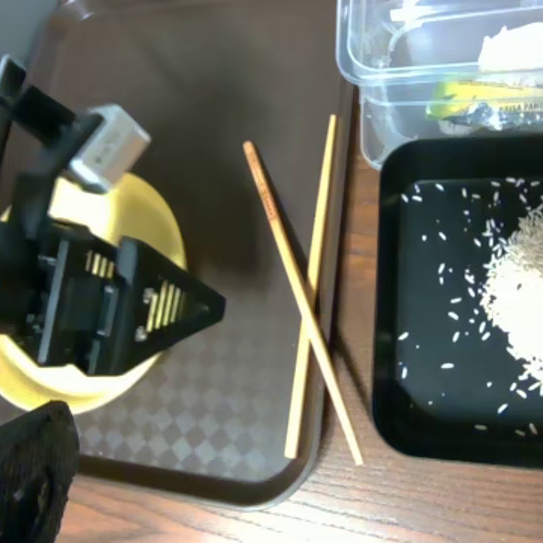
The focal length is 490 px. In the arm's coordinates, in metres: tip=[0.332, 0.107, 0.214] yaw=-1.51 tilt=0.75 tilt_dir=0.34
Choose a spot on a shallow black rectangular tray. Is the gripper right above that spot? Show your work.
Shallow black rectangular tray: pixel (430, 404)
Spot straight below the gripper: (400, 427)
Gap right in the image ≈ 0.019 m
Gap up in the image ≈ 0.013 m
Image right, in the arm's axes = (cos(yaw), sin(yaw)) = (cos(-1.51), sin(-1.51)) = (0.061, -0.998)
Image up, in the arm's axes = (-sin(yaw), cos(yaw)) = (0.998, 0.061)
Move = gap right × image right + gap up × image up = 0.019 × (0.061, -0.998) + 0.013 × (0.998, 0.061) = (0.014, -0.018) m
New position = tip + move = (0.332, 0.107) + (0.014, -0.018) = (0.346, 0.089) m
Length of the move = √(0.014² + (-0.018)²) = 0.023 m
Lined up (within 0.02 m)? 0.023 ≥ 0.02, so no
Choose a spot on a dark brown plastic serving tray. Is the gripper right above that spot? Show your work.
Dark brown plastic serving tray: pixel (216, 68)
Spot straight below the gripper: (400, 427)
Gap right in the image ≈ -0.137 m
Gap up in the image ≈ 0.279 m
Image right, in the arm's axes = (cos(yaw), sin(yaw)) = (cos(-1.51), sin(-1.51)) = (0.061, -0.998)
Image up, in the arm's axes = (-sin(yaw), cos(yaw)) = (0.998, 0.061)
Move = gap right × image right + gap up × image up = -0.137 × (0.061, -0.998) + 0.279 × (0.998, 0.061) = (0.270, 0.154) m
New position = tip + move = (0.332, 0.107) + (0.270, 0.154) = (0.602, 0.261) m
Length of the move = √(0.270² + 0.154²) = 0.311 m
Lined up (within 0.02 m)? 0.311 ≥ 0.02, so no
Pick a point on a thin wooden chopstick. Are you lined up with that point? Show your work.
Thin wooden chopstick: pixel (293, 272)
Spot straight below the gripper: (400, 427)
Gap right in the image ≈ -0.067 m
Gap up in the image ≈ 0.100 m
Image right, in the arm's axes = (cos(yaw), sin(yaw)) = (cos(-1.51), sin(-1.51)) = (0.061, -0.998)
Image up, in the arm's axes = (-sin(yaw), cos(yaw)) = (0.998, 0.061)
Move = gap right × image right + gap up × image up = -0.067 × (0.061, -0.998) + 0.100 × (0.998, 0.061) = (0.096, 0.073) m
New position = tip + move = (0.332, 0.107) + (0.096, 0.073) = (0.428, 0.180) m
Length of the move = √(0.096² + 0.073²) = 0.121 m
Lined up (within 0.02 m)? 0.121 ≥ 0.02, so no
